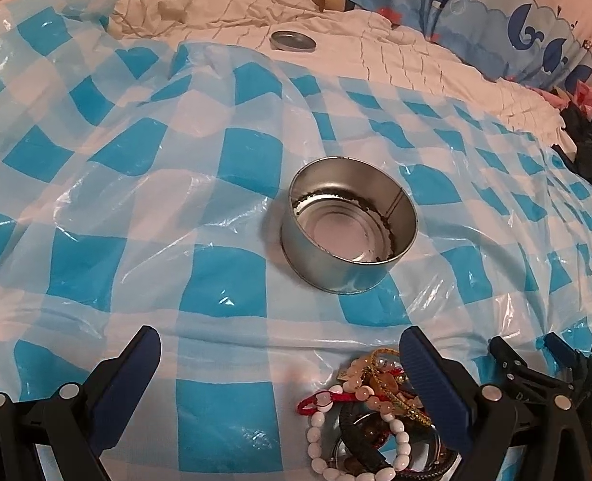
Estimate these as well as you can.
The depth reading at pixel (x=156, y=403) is 13 cm.
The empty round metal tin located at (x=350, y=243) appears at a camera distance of 24 cm.
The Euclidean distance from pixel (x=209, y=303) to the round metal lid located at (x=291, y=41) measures 60 cm.
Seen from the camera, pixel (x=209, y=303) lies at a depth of 18 cm.
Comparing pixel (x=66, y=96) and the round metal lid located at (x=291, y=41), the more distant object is the round metal lid located at (x=291, y=41).
